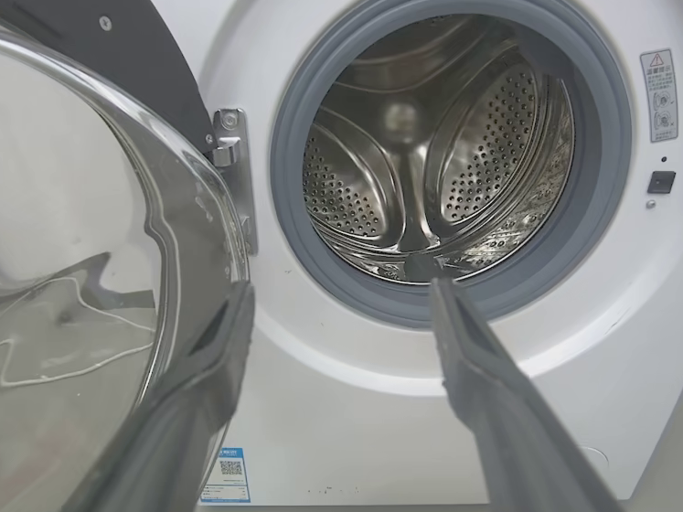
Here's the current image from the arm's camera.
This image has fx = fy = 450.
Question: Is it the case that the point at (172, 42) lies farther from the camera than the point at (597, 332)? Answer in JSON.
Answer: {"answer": false}

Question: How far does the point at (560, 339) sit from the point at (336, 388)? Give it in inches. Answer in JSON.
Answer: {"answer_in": 10.4}

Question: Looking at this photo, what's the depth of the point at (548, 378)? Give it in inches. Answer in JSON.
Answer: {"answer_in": 19.9}

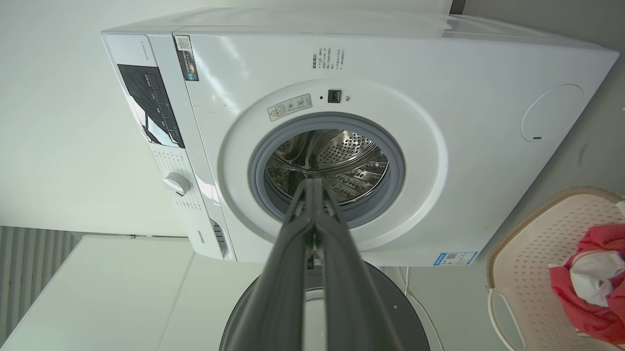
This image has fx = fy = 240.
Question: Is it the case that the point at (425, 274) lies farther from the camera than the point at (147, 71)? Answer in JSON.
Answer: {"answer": true}

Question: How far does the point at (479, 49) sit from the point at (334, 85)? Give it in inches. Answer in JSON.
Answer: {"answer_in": 8.8}

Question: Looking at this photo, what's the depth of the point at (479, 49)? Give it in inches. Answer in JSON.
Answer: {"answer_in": 13.8}

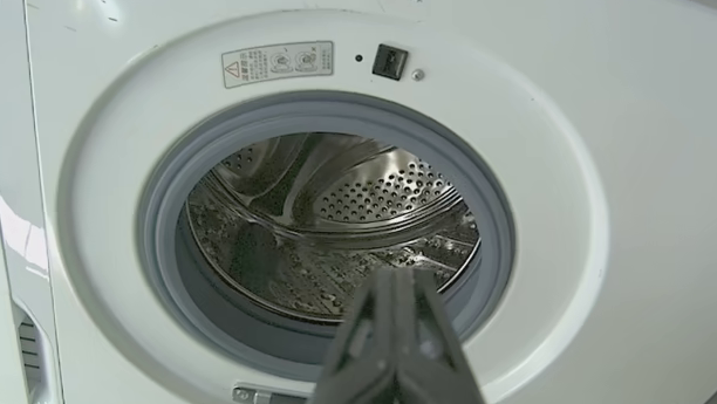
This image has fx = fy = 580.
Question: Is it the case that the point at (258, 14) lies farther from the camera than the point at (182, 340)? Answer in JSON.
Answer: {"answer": false}

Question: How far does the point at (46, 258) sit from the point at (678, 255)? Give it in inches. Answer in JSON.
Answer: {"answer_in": 22.4}

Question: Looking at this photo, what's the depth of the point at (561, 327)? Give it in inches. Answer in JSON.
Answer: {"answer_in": 22.4}

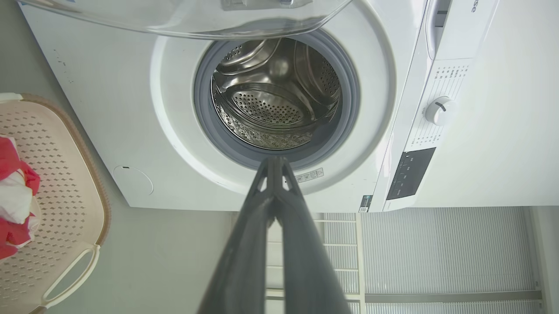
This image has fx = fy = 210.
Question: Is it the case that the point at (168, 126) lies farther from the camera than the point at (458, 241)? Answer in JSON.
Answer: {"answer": false}

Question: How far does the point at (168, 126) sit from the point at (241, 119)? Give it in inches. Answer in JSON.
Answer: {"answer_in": 6.5}

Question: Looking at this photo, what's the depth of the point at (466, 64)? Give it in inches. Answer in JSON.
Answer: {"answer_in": 15.1}

